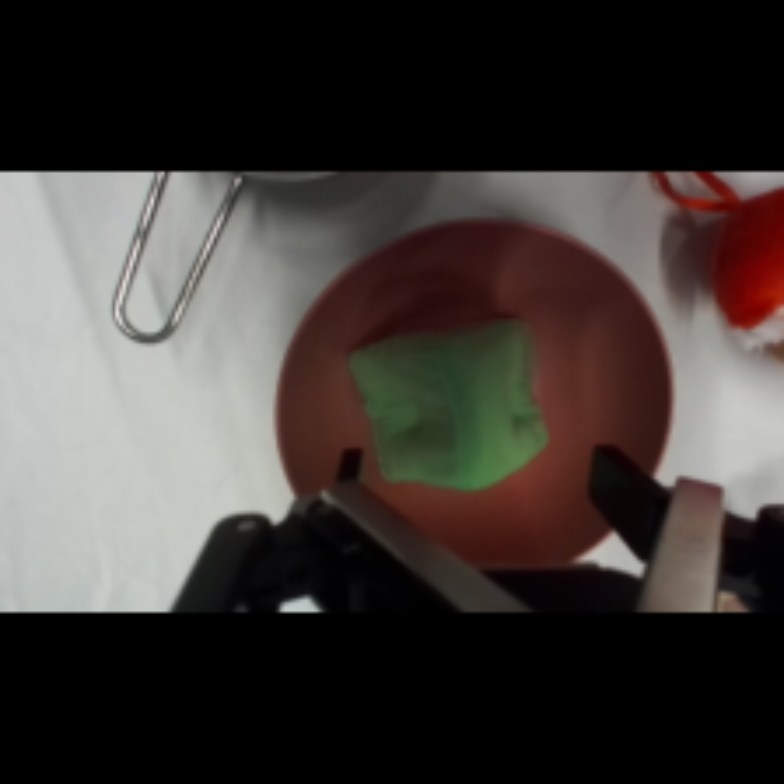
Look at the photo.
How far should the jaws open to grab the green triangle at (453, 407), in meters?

Around 0.083 m.

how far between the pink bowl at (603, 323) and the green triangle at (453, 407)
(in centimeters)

Around 7.9 cm.

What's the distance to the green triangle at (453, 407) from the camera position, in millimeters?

Around 205 mm.

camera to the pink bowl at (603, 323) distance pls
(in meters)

Around 0.195 m.

